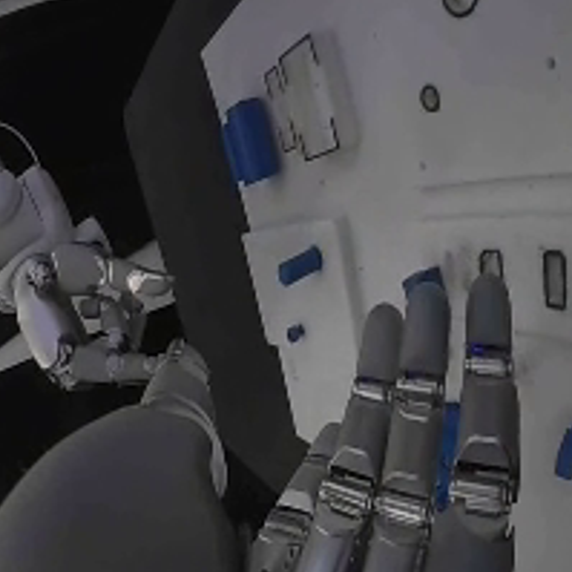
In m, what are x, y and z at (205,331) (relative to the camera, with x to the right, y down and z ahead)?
(-0.137, 0.062, 0.653)

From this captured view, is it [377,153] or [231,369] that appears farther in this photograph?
[231,369]

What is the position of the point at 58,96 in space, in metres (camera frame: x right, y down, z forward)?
(-0.771, -0.588, 1.204)

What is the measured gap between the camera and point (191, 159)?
492mm

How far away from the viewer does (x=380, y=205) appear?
0.874 ft

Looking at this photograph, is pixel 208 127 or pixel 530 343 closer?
pixel 530 343

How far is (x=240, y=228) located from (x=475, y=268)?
0.288m

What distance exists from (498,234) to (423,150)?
0.180 ft

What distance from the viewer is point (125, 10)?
139.8 cm

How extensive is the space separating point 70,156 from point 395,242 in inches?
49.40

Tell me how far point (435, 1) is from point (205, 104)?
0.952 ft

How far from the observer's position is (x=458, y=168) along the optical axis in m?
0.202

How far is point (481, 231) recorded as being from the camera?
201 millimetres

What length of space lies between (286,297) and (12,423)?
1.176m

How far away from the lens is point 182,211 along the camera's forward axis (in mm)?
572

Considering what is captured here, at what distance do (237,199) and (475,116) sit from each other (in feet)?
0.946

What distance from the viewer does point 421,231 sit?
9.28 inches

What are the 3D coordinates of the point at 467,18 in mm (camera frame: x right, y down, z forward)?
(90, -105, 171)

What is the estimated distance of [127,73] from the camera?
4.494ft

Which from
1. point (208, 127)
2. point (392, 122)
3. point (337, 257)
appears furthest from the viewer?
point (208, 127)

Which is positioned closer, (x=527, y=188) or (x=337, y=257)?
(x=527, y=188)

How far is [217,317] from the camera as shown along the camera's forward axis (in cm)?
59.0

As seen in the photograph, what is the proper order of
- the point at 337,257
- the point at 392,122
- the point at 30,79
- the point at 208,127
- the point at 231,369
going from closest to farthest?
the point at 392,122, the point at 337,257, the point at 208,127, the point at 231,369, the point at 30,79
